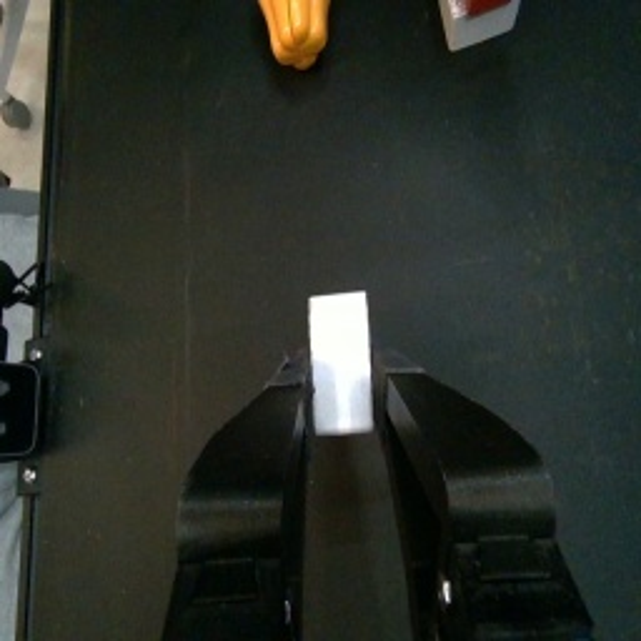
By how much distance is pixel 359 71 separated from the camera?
1.070ft

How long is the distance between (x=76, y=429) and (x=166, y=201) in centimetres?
15.8

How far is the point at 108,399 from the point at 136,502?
2.62 inches

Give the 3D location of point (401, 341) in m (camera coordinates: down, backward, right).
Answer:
(0.012, -0.275, 0.055)

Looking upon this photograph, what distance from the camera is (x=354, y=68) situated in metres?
0.328

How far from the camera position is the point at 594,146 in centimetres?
27.5

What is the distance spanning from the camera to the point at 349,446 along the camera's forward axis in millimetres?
269

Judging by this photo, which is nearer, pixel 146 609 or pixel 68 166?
pixel 146 609

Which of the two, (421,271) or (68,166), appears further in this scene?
(68,166)

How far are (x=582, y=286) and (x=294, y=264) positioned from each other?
200 mm

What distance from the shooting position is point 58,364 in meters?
0.328

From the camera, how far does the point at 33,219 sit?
36.5 centimetres

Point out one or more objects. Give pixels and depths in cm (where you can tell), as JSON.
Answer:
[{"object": "sushi", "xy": [341, 359]}, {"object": "counter", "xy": [179, 226], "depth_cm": 33.1}]

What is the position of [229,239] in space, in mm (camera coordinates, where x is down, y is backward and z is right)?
(-48, -319, -76)

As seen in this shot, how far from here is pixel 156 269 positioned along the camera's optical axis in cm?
32.7

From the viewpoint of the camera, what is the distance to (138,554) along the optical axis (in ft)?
0.925

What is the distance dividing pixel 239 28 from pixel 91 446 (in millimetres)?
301

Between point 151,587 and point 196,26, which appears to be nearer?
point 151,587
